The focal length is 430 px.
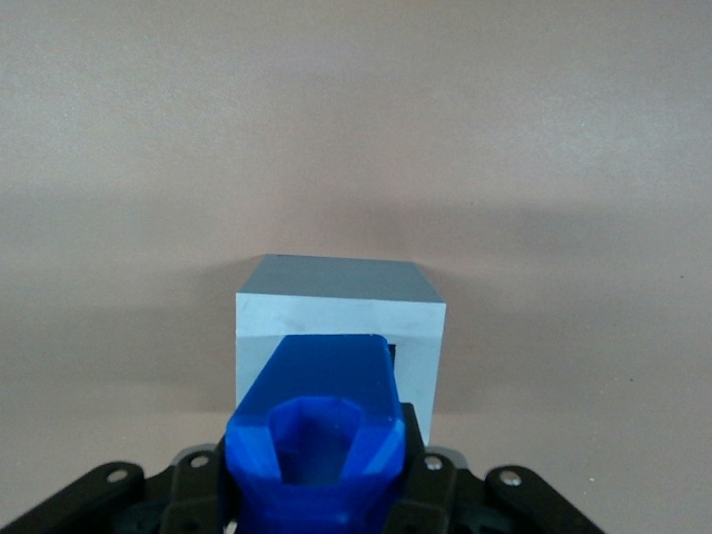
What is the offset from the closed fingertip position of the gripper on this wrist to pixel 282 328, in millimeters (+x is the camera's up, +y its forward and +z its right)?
(27, 29, -24)

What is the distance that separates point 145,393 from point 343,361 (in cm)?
18.0

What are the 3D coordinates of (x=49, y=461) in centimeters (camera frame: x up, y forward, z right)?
(-12.7, 27.9, -20.5)

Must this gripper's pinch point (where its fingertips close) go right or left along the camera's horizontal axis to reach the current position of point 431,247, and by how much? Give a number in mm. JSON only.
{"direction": "right", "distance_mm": 52}

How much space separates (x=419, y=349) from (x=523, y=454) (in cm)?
17.1

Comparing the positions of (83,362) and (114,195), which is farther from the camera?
(83,362)

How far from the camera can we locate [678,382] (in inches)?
11.67

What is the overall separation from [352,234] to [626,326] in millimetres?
194

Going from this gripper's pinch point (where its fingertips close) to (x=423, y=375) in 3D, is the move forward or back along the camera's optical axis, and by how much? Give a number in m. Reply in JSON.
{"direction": "forward", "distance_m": 0.039}

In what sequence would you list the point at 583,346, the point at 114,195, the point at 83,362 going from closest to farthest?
the point at 114,195, the point at 83,362, the point at 583,346

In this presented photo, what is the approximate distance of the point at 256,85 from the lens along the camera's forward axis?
0.233 meters

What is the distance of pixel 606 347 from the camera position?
28.6 cm

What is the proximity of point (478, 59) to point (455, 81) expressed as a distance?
0.69 inches

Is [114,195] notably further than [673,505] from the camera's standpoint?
No

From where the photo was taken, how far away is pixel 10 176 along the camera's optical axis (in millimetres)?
235

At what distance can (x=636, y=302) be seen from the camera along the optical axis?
279 millimetres

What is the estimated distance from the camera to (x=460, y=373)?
0.283 m

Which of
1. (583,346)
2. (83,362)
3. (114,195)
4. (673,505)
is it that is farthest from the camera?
(673,505)

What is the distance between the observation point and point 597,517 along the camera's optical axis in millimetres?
320

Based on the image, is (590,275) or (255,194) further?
(590,275)

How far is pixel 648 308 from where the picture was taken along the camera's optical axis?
28.1 cm

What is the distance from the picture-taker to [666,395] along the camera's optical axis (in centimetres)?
29.8

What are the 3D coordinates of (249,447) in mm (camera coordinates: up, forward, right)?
(-47, 110, -29)

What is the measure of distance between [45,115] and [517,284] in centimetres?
28.8

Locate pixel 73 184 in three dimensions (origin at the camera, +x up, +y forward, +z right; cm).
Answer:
(4.7, 23.9, -16.1)

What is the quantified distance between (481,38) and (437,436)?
0.822 feet

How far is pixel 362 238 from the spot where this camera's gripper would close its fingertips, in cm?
12.5
